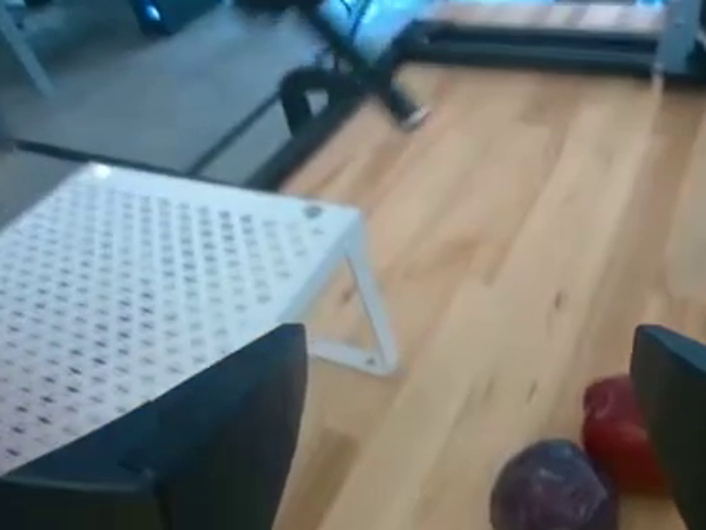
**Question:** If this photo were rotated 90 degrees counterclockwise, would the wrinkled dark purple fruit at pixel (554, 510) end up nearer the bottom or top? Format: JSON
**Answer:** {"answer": "top"}

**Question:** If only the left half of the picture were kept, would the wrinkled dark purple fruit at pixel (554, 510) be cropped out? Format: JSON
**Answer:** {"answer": "yes"}

